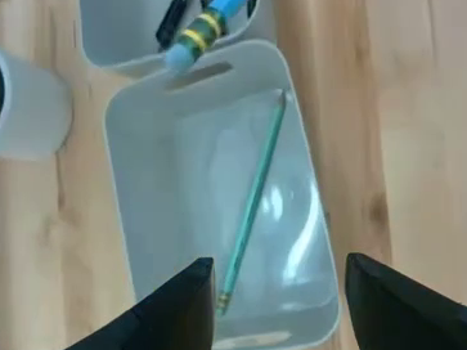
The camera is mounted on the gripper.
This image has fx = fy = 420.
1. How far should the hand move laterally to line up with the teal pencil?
1.6 centimeters left
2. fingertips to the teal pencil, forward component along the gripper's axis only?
21.0 centimeters
